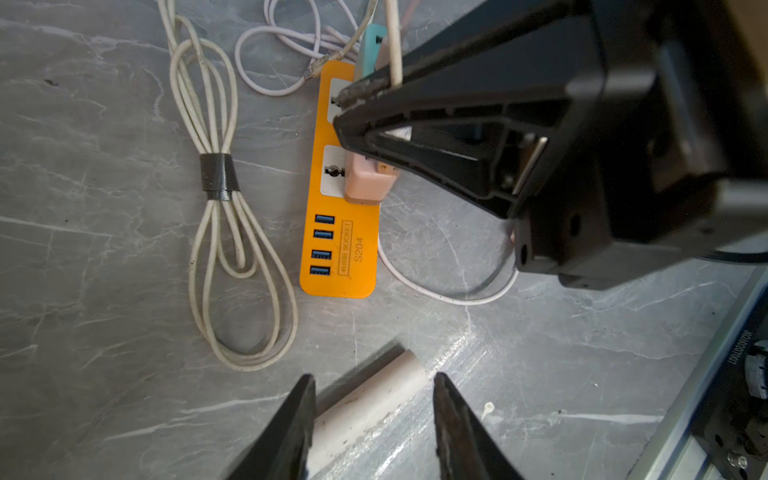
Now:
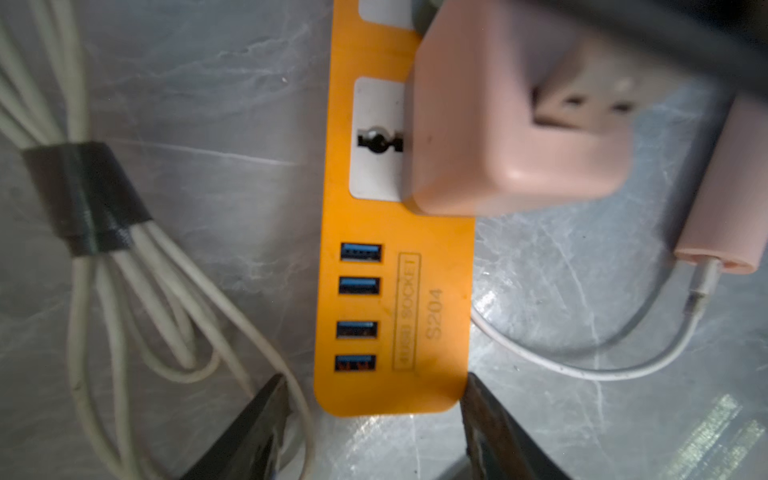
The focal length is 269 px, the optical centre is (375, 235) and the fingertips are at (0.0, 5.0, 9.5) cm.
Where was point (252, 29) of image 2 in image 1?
[283, 110]
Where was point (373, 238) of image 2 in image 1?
[330, 213]
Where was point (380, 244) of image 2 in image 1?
[333, 216]
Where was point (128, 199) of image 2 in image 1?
[233, 179]
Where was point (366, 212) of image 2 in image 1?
[327, 201]
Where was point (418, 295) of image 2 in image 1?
[351, 240]
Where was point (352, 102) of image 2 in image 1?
[322, 154]
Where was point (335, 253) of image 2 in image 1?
[312, 219]
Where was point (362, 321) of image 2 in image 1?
[324, 251]
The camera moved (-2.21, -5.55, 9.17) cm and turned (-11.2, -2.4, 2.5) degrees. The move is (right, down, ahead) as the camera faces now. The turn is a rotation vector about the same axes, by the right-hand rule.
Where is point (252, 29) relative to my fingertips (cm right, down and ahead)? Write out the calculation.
Match in image 1: (283, 110)
Lens distortion: small, but non-square pixels can throw off triangulation
Estimated depth: about 10.4 cm
Right of the camera: about -4.8 cm
Down from the camera: about -7.5 cm
Offset = (right, down, depth) - fingertips = (-4.8, -7.5, 10.4) - (0.0, 5.0, 9.5) = (-4.8, -12.5, 0.9) cm
Is that point where the fingertips would close? no
